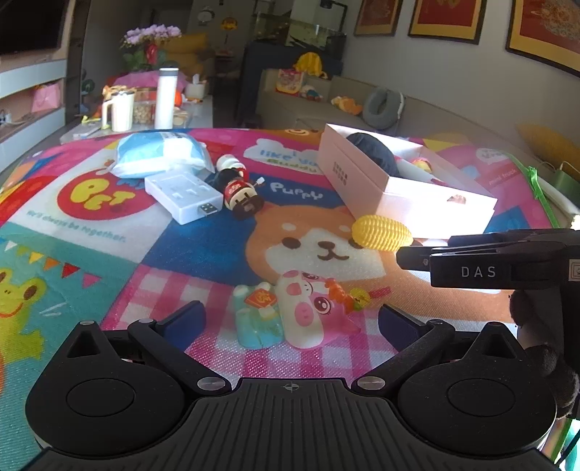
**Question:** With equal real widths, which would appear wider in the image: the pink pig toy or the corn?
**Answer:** The pink pig toy

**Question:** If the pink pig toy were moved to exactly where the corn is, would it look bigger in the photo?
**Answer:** No

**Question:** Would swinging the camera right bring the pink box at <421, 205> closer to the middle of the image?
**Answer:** Yes

